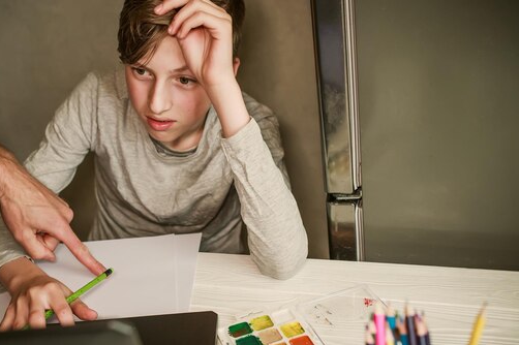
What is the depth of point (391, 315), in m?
0.356
